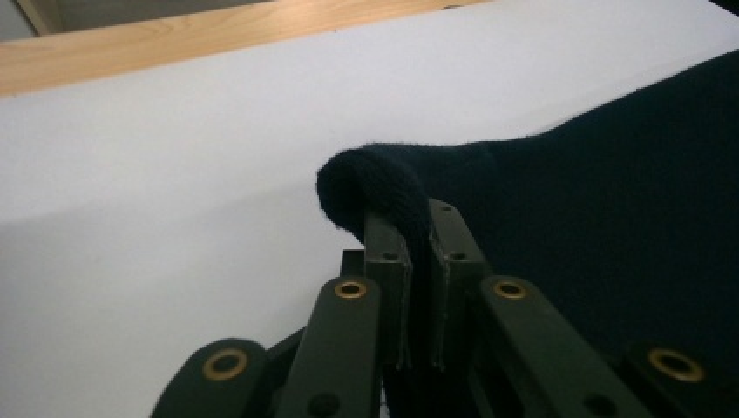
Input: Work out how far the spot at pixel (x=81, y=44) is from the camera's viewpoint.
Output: 0.278 meters
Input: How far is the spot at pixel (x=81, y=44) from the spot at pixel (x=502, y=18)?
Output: 0.335 meters
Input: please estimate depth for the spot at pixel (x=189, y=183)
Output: 0.191 meters
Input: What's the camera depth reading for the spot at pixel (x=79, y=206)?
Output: 0.177 meters
